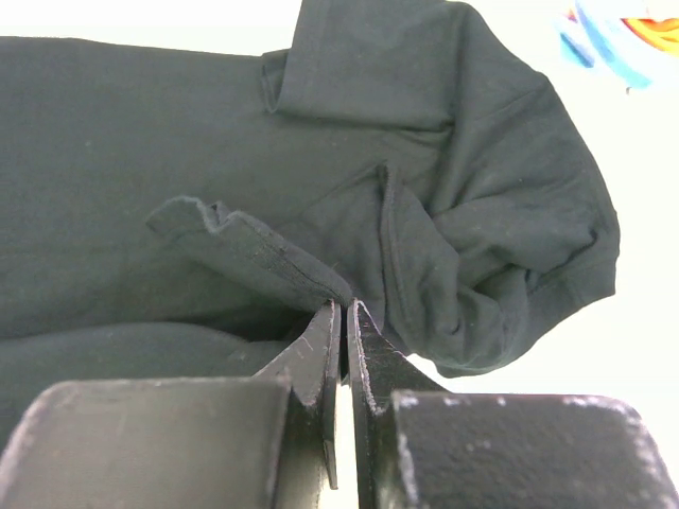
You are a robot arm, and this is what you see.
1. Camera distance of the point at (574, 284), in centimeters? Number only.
25.5
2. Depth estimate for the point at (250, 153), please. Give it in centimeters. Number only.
27.1
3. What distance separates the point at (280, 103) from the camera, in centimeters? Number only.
25.7
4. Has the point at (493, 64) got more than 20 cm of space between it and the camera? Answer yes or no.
yes
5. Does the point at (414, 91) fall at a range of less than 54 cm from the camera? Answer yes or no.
yes
